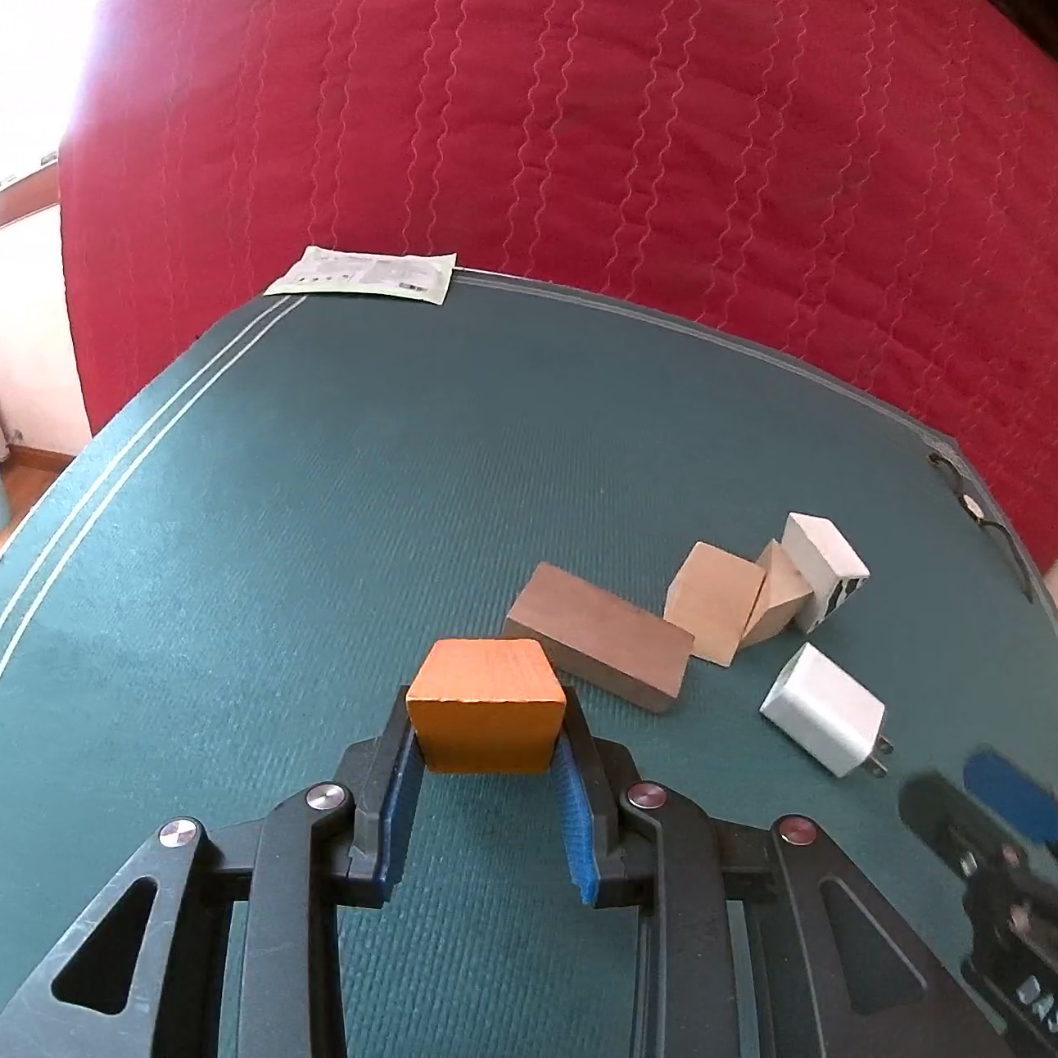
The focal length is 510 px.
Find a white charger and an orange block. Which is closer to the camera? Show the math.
White charger: pixel (814, 701), depth ≈ 14.1 cm
Orange block: pixel (486, 704), depth ≈ 9.4 cm
Compare the depths: 9.4 < 14.1
Closer: orange block
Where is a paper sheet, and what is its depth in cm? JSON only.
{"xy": [323, 269], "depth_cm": 36.0}
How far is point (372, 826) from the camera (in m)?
0.074
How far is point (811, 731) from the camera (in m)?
0.143
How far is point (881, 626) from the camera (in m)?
0.199
